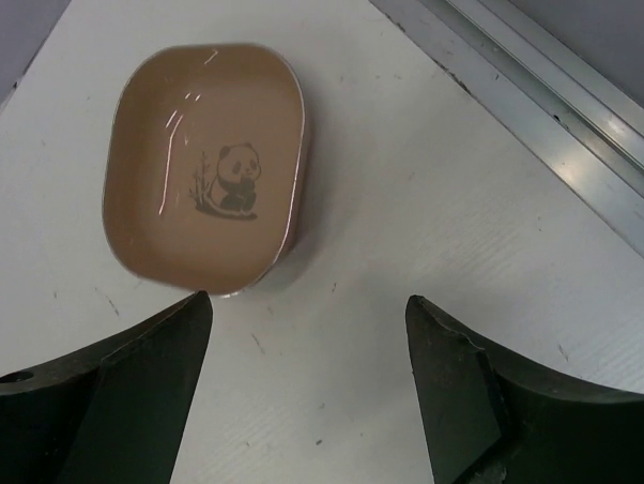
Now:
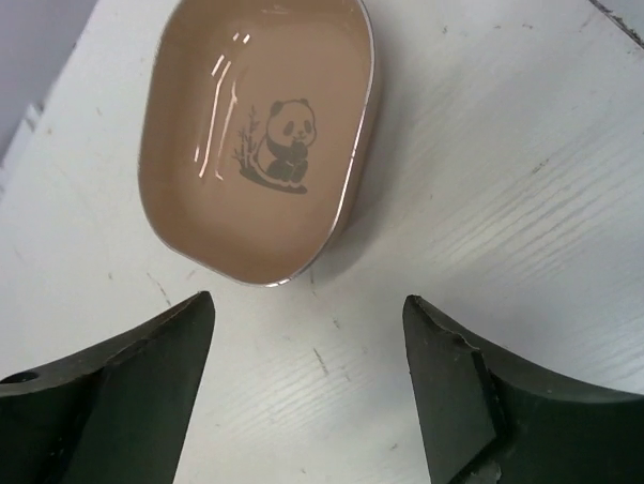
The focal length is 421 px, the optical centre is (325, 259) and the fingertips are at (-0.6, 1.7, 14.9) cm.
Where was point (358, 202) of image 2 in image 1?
[300, 224]
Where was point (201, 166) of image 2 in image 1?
[160, 205]
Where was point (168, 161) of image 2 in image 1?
[129, 198]
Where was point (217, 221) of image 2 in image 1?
[176, 248]
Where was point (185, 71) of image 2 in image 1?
[143, 122]
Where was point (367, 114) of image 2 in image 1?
[301, 150]
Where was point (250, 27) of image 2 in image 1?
[199, 88]
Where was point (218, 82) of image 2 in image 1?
[172, 133]
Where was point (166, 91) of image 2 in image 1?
[126, 138]
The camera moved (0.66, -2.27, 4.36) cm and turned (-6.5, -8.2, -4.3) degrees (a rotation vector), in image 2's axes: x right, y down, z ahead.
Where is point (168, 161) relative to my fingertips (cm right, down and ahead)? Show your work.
In image 1: (129, 198)
Lens distortion: small
Without the rotation = (129, 198) rotated by (6.5, 8.2, 4.3) degrees = (201, 141)
Shift in x = 201 - 168 = 33 px
Pixels from centre = 201 - 325 = -124 px
Depth = (focal length * move right - pixels from centre * move ahead) / shift = (421 * 0.66 - (-124) * 4.36) / 33 = (277.86 - (-540.64)) / 33 = 818.5 / 33 = 24.8 cm
Right of the camera = (x - centre x) * depth / focal length = (168 - 325) * 24.8 / 421 = -9.2 cm
Down from the camera = (y - centre y) * depth / focal length = (161 - 259) * 24.8 / 421 = -5.8 cm
From the fingertips = (right, down, depth) - fingertips = (-9.2, -5.8, 24.8) - (-0.6, 1.7, 14.9) = (-8.6, -7.5, 9.9) cm
Would closing now pinch that exact spot? no
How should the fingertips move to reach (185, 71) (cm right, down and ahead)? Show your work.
In image 1: (143, 122)
Lens distortion: small
Without the rotation = (143, 122) rotated by (6.5, 8.2, 4.3) degrees = (217, 64)
Shift in x = 217 - 185 = 32 px
Pixels from centre = 217 - 325 = -108 px
Depth = (focal length * move right - pixels from centre * move ahead) / shift = (421 * 0.66 - (-108) * 4.36) / 32 = (277.86 - (-470.88)) / 32 = 748.74 / 32 = 23.4 cm
Right of the camera ≈ -7.9 cm
Down from the camera ≈ -10.6 cm
From the fingertips = (right, down, depth) - fingertips = (-7.9, -10.6, 23.4) - (-0.6, 1.7, 14.9) = (-7.3, -12.3, 8.5) cm
Would closing now pinch that exact spot? no
